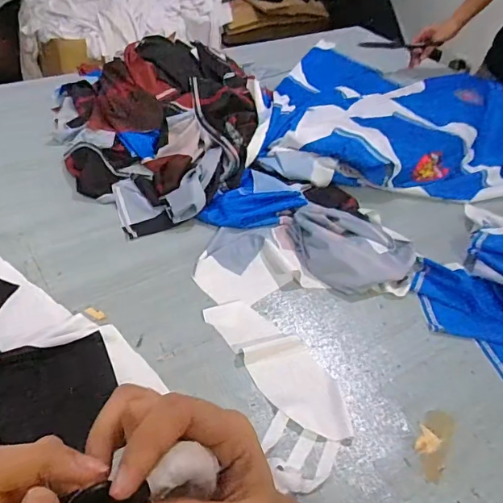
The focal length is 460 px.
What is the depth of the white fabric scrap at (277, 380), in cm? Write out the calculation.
Edge pixels: (230, 302), (340, 440)
Real size ≈ 21.9 cm
Apparent size = sqrt((340 - 230)^2 + (440 - 302)^2) = 176 px
Distance = focal length * real size / apparent size = 460 * 21.9 / 176 = 57.2 cm
